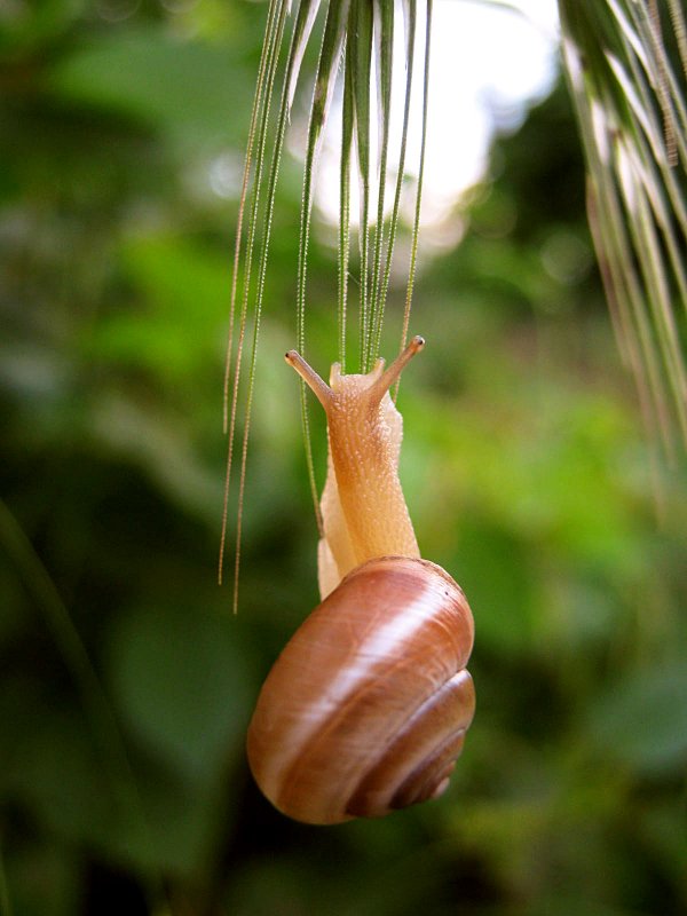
Physically, the brown striped shell at pixel [366, 696] is about 19 mm in length.
